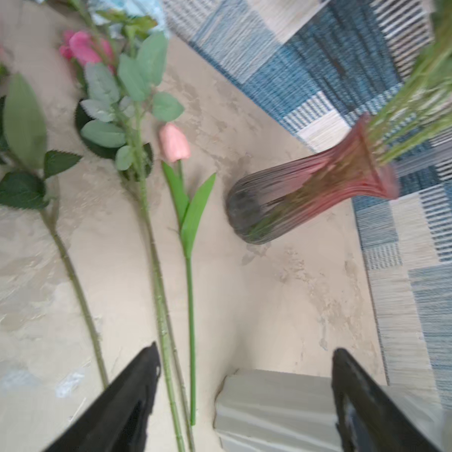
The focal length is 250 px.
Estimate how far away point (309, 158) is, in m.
0.322
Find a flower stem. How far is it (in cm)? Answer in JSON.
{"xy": [45, 215], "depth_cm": 22.2}
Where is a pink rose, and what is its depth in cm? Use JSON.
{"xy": [77, 48], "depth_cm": 25.0}
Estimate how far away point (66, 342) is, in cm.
20.8
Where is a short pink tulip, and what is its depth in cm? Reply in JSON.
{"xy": [175, 146], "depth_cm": 31.3}
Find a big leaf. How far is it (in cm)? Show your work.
Location: (25, 126)
Opposite edges: (3, 126), (44, 117)
Size in pixels = √((44 - 3)² + (126 - 117)²) = 42 px
True size ≈ 3.4 cm
Distance = focal length · true size / size in pixels = 250 · 3.4 / 42 = 20.2 cm
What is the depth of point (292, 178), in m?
0.330
